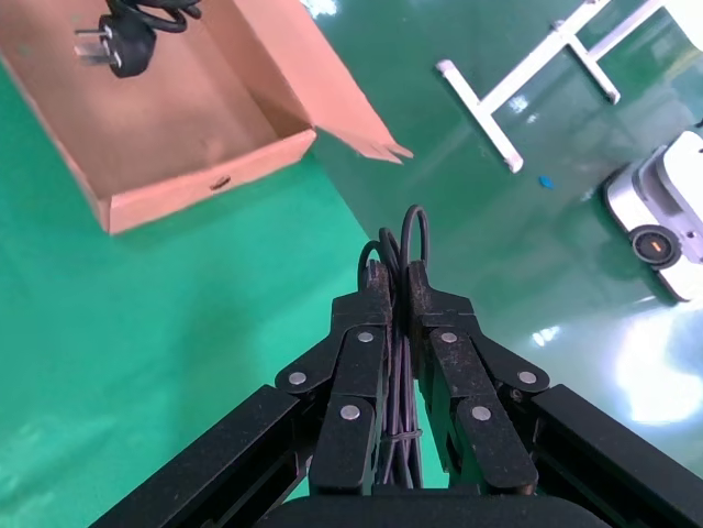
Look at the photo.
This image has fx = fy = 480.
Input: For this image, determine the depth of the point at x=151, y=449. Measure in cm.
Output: Maybe 30.9 cm.
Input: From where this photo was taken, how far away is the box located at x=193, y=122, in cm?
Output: Estimated at 40.6 cm.
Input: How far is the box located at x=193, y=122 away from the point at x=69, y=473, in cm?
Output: My estimate is 27.4 cm.
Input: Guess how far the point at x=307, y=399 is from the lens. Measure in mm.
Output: 99 mm, roughly.
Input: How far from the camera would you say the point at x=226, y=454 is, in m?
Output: The camera is 0.081 m from the point at x=226, y=454.
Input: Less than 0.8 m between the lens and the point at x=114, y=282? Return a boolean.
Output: true
